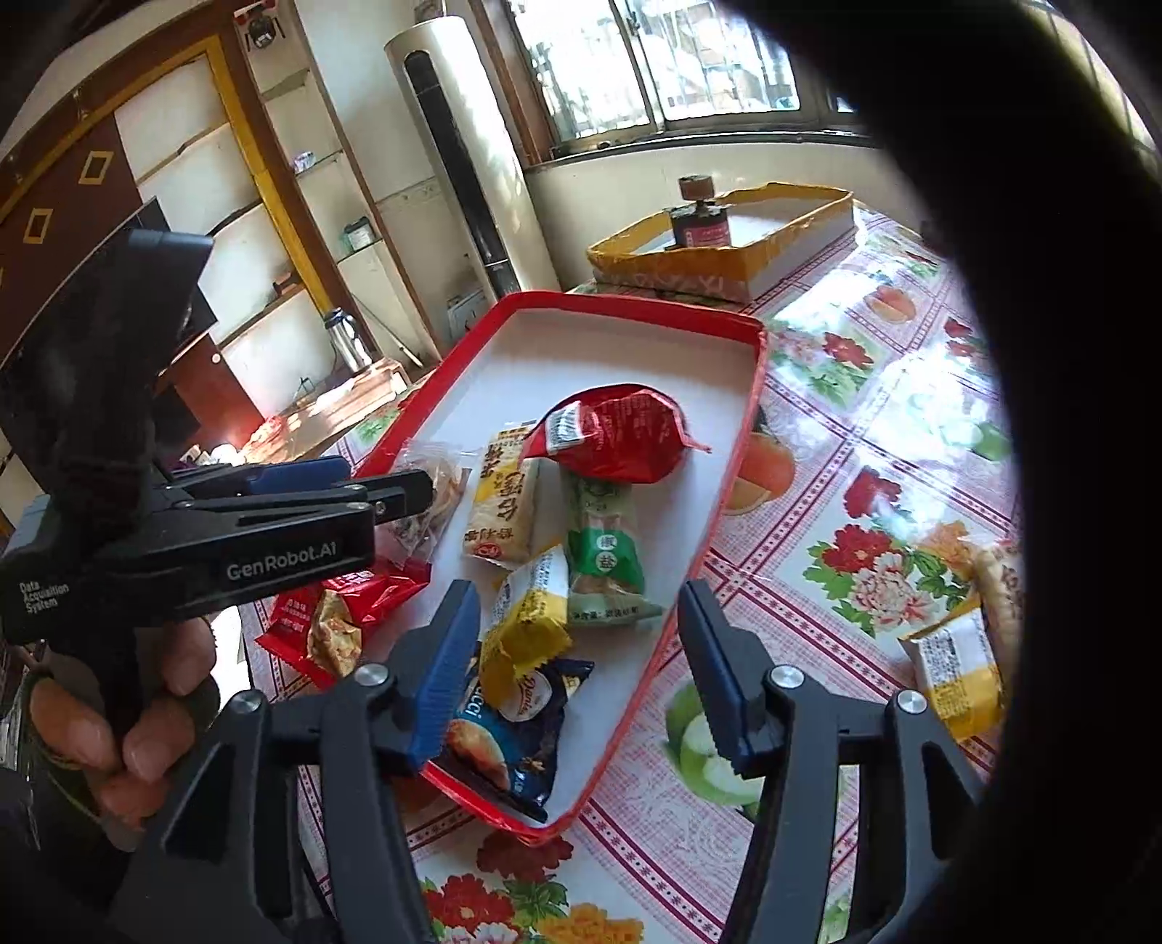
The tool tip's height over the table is 77 mm.
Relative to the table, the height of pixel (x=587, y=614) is 30 mm.
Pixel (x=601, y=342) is 36 mm above the table.
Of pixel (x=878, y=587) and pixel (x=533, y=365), pixel (x=878, y=587) is lower.
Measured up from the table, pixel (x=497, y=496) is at 35 mm.
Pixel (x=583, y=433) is 70 mm above the table.
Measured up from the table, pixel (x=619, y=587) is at 31 mm.
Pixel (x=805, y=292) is 23 mm above the table.
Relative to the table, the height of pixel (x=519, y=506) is 34 mm.
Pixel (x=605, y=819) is 0 mm above the table.
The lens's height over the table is 193 mm.
